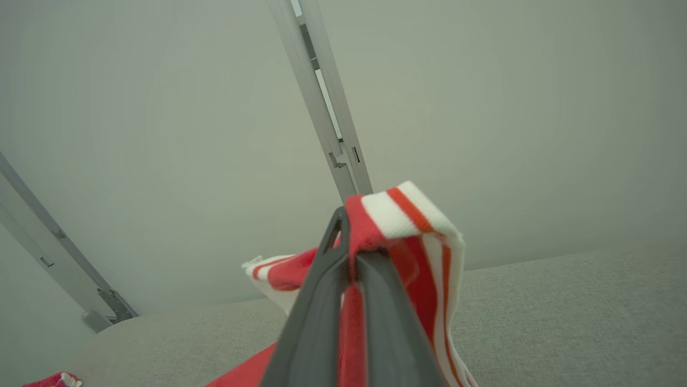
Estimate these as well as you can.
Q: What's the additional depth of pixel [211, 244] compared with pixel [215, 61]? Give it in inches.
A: 8.7 inches
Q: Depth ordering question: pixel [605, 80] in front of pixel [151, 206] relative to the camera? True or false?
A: true
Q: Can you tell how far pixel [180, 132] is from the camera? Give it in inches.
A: 24.0 inches
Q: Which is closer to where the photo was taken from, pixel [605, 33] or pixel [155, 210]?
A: pixel [605, 33]
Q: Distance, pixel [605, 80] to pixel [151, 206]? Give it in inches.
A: 41.1 inches
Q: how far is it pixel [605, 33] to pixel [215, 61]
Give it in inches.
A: 27.0 inches
